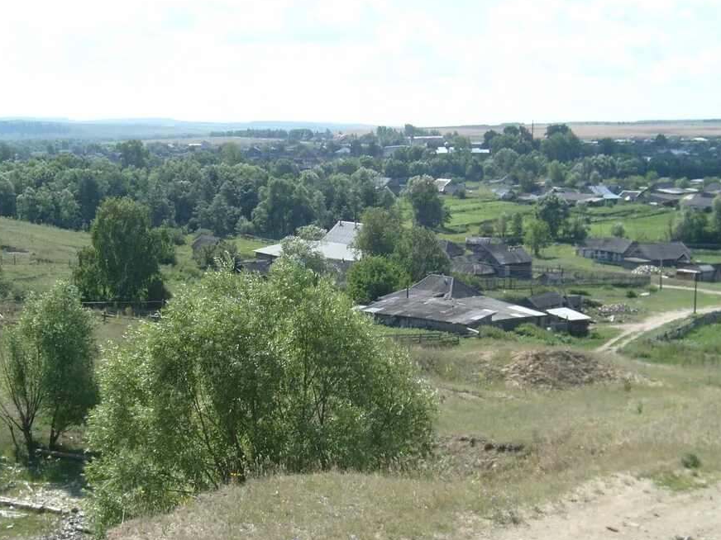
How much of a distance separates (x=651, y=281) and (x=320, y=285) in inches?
1866

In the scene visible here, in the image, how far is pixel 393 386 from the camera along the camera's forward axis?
17.2m

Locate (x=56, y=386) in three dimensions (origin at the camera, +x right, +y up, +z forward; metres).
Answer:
(-7.95, -3.05, 21.89)

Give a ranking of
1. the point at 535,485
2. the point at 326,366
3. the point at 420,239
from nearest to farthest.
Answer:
the point at 535,485
the point at 326,366
the point at 420,239

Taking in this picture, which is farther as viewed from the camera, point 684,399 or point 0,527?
point 684,399

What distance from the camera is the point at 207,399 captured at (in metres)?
15.4

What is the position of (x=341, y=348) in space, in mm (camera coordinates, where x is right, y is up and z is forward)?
(-373, -1578, 16741)

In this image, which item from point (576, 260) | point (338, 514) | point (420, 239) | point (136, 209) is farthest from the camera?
point (576, 260)

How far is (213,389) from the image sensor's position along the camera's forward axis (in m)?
15.2

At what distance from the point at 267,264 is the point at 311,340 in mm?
40709

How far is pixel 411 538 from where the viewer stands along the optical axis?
10.9 meters

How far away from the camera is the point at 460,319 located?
39.3 metres

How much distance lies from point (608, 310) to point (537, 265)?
18.8 m

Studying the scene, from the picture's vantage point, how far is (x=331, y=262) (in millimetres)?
57875

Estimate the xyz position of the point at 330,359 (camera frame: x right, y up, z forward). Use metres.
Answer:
(-0.60, -1.80, 16.68)

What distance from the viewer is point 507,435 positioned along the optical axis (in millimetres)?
20167

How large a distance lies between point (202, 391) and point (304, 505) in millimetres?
4349

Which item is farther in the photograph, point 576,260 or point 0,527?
point 576,260

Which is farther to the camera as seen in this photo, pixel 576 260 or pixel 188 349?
pixel 576 260

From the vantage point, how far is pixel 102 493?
14.9 meters

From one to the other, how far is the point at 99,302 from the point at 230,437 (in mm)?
29502

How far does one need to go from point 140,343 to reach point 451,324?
24618mm

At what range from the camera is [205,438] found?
15269 millimetres
